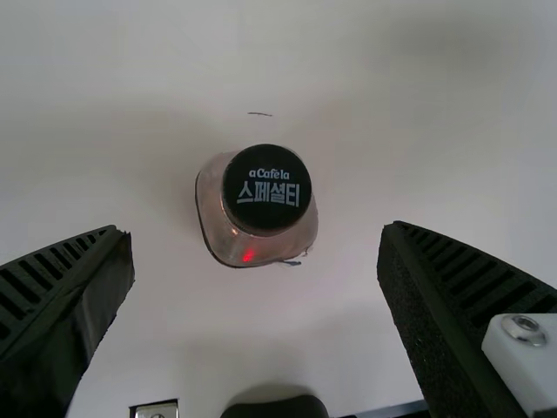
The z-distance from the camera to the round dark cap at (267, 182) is 0.145 metres.
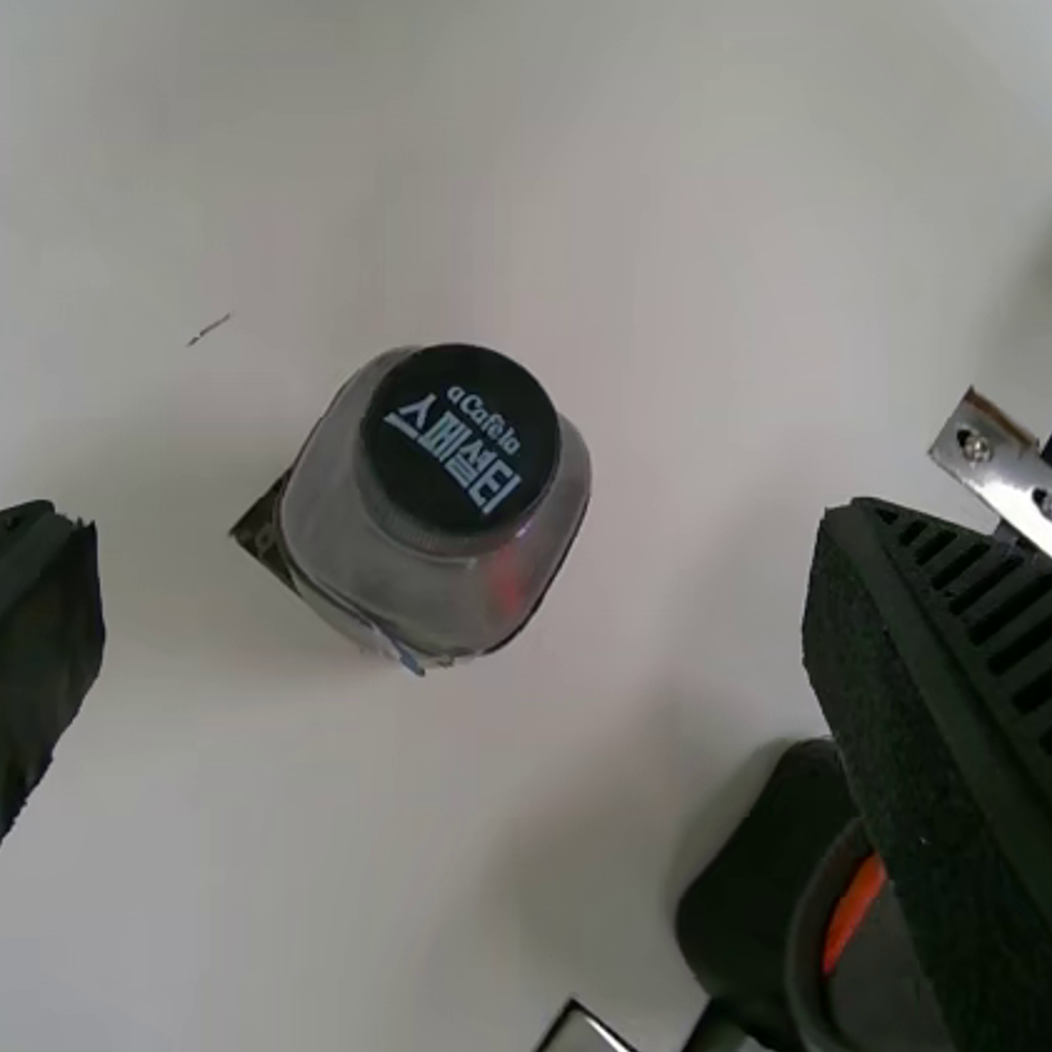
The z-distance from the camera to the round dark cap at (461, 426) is 0.185 metres.
